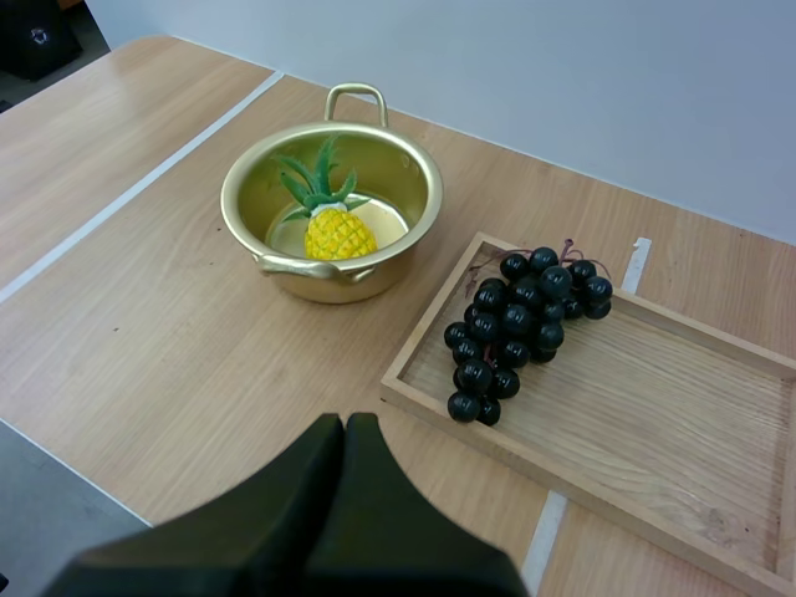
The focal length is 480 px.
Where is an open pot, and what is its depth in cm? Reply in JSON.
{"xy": [362, 281], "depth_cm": 35.4}
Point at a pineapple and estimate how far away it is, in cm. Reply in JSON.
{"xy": [331, 230], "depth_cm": 35.2}
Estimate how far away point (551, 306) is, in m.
0.327
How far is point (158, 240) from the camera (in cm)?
42.6
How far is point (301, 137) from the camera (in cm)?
40.5
